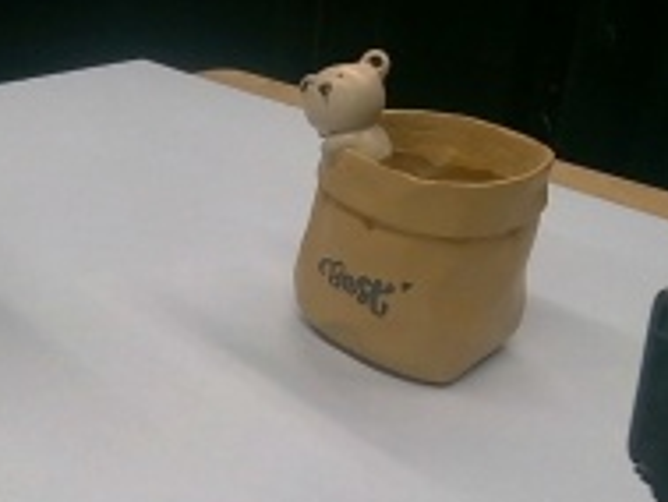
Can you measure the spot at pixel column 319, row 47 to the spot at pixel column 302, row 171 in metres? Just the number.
1.272

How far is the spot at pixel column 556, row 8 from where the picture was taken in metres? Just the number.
1.648

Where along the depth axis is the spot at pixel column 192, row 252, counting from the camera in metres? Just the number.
0.360

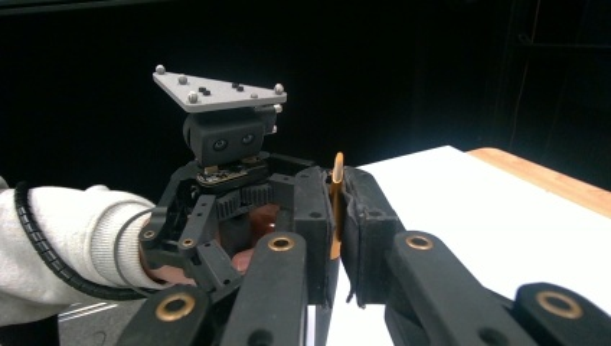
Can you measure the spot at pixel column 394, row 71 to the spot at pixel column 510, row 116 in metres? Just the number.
0.571

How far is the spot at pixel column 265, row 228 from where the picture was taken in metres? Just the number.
0.234

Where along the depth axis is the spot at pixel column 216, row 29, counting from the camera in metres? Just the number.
1.000

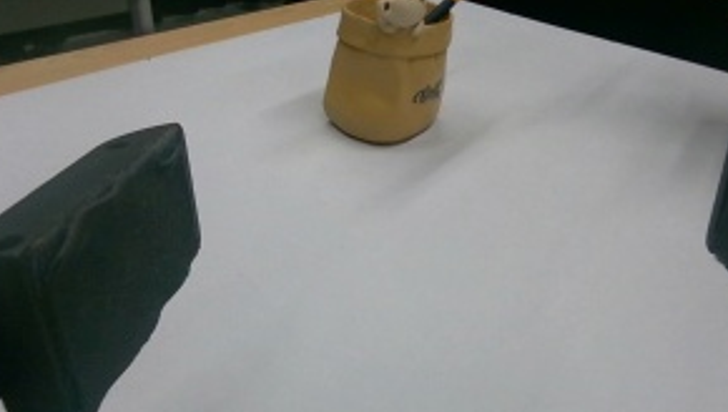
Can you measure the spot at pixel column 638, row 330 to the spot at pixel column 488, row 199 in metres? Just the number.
0.108

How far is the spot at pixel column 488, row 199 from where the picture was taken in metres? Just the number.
0.309

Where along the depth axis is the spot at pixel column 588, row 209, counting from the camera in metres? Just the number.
0.307

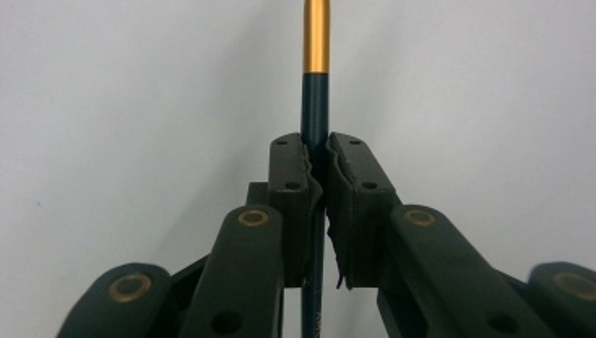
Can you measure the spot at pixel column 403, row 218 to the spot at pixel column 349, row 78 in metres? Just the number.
0.091

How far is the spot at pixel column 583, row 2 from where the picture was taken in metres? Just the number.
0.155

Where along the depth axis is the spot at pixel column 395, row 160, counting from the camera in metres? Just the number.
0.149

